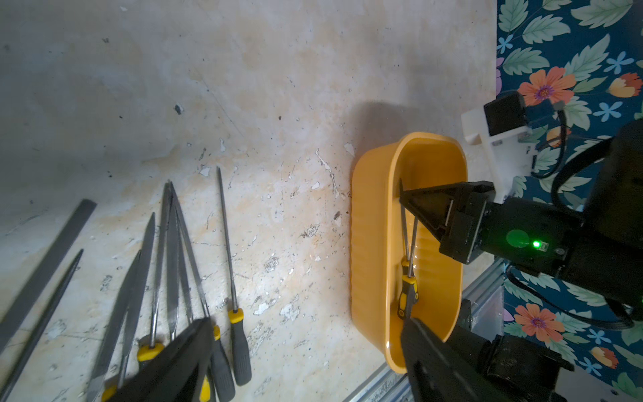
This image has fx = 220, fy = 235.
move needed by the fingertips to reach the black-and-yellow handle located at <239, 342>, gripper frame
62 millimeters to the left, 100 millimeters down and 59 millimeters forward.
